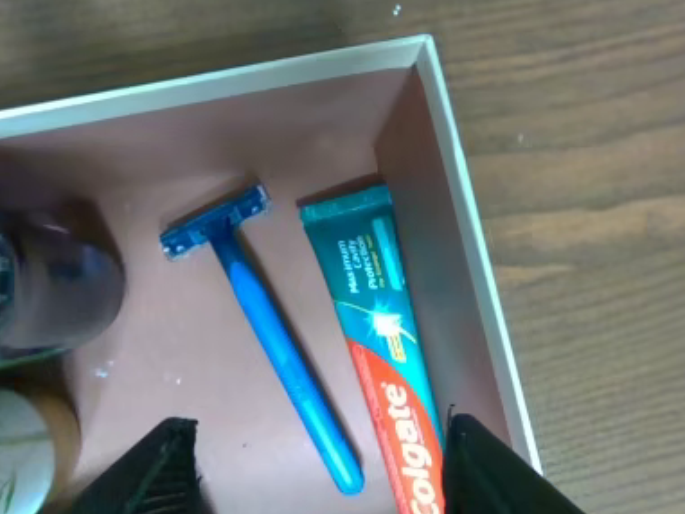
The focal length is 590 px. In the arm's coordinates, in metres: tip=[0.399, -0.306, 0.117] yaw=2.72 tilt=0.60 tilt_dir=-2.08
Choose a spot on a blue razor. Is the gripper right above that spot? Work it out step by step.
Blue razor: at (213, 229)
Spot straight below the gripper: (284, 384)
Offset right in the picture: about -0.027 m
Offset up in the picture: about 0.056 m
Picture right, in the arm's axes = (cos(yaw), sin(yaw)) = (cos(2.72), sin(2.72)) = (-0.912, 0.409)
Picture up, in the arm's axes = (-sin(yaw), cos(yaw)) = (-0.409, -0.912)
Move = offset right * picture right + offset up * picture up = -0.027 * (-0.912, 0.409) + 0.056 * (-0.409, -0.912) = (0.002, -0.062) m
Target = tip + move = (0.399, -0.306) + (0.002, -0.062) = (0.401, -0.368) m
Distance to move = sqrt(0.002^2 + (-0.062)^2) = 0.062 m
Lined up (within 0.02 m)? 0.062 >= 0.02, so no
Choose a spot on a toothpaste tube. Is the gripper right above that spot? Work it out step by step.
Toothpaste tube: at (347, 221)
Spot straight below the gripper: (284, 384)
Offset right in the picture: about 0.022 m
Offset up in the picture: about 0.058 m
Picture right, in the arm's axes = (cos(yaw), sin(yaw)) = (cos(2.72), sin(2.72)) = (-0.912, 0.409)
Picture up, in the arm's axes = (-sin(yaw), cos(yaw)) = (-0.409, -0.912)
Move = offset right * picture right + offset up * picture up = 0.022 * (-0.912, 0.409) + 0.058 * (-0.409, -0.912) = (-0.044, -0.044) m
Target = tip + move = (0.399, -0.306) + (-0.044, -0.044) = (0.355, -0.350) m
Distance to move = sqrt((-0.044)^2 + (-0.044)^2) = 0.062 m
Lined up (within 0.02 m)? 0.062 >= 0.02, so no
